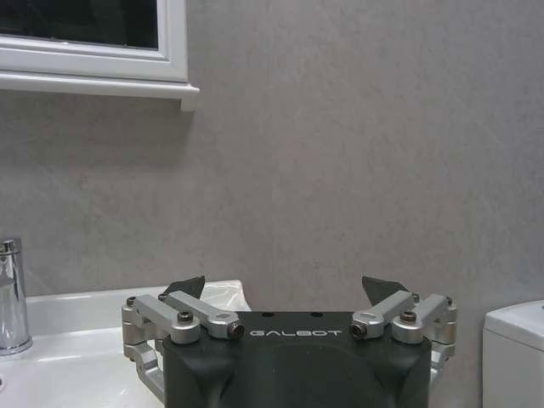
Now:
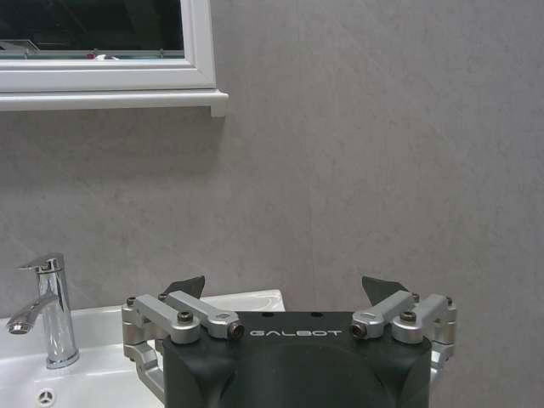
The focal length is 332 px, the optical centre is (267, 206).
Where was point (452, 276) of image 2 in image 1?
[398, 272]
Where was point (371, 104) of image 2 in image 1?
[332, 110]
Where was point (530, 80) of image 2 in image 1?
[468, 100]
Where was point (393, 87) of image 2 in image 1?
[352, 96]
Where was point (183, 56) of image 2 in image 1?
[155, 48]
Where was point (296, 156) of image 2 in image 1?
[260, 154]
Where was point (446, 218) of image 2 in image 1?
[395, 219]
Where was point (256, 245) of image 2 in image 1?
[219, 236]
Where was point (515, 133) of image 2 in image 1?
[455, 146]
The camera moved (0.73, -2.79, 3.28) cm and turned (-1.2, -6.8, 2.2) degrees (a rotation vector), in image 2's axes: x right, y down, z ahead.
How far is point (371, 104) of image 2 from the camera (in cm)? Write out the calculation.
Same point in image 1: (332, 110)
Lens distortion: small
With the camera's turn undone = (332, 110) rotated by (1.2, 6.8, -2.2) degrees = (371, 96)
Shift in y = 96 - 104 = -8 px, too small to triangulate
Depth by eye ≈ 71.3 cm
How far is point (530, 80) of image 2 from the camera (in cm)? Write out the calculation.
Same point in image 1: (468, 100)
Lens distortion: small
With the camera's turn undone = (468, 100) rotated by (1.2, 6.8, -2.2) degrees = (523, 74)
Shift in x = 523 - 530 = -7 px, too small to triangulate
Depth by eye ≈ 77.2 cm
